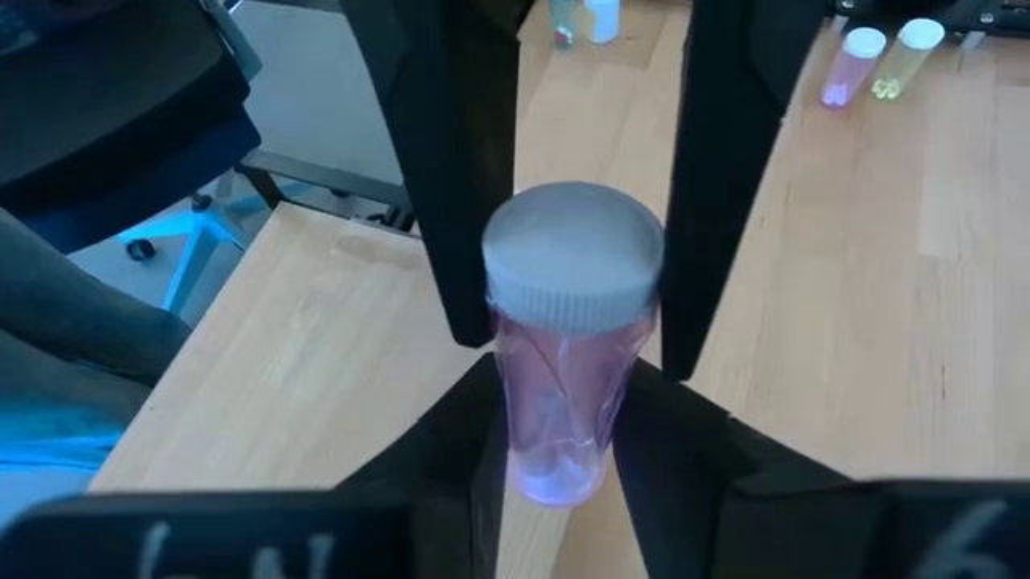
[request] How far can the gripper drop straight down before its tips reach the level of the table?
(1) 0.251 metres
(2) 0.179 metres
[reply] 1
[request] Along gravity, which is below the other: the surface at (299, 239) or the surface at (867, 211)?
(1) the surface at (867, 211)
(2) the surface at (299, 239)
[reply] 1
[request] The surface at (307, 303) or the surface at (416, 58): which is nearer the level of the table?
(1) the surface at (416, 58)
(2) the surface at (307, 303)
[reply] 2
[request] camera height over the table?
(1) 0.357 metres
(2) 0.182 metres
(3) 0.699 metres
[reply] 1
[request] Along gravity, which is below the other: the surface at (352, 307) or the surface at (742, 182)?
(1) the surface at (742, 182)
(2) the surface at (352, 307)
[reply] 2
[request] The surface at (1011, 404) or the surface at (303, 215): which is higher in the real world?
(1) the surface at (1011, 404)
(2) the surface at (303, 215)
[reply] 2
